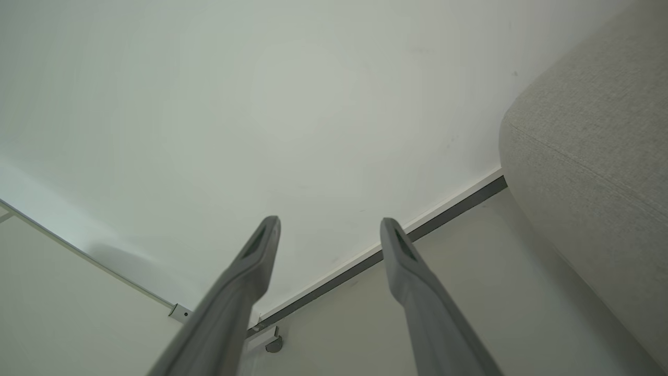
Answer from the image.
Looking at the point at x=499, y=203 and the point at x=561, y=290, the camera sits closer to the point at x=561, y=290.
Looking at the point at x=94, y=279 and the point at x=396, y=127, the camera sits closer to the point at x=396, y=127.
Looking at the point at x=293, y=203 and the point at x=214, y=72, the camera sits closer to the point at x=214, y=72.
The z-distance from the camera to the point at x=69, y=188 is 750 mm.
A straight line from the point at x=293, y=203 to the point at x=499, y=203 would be 560 mm long.
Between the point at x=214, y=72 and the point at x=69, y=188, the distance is 621 mm.
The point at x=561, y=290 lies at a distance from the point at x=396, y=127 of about 462 mm.
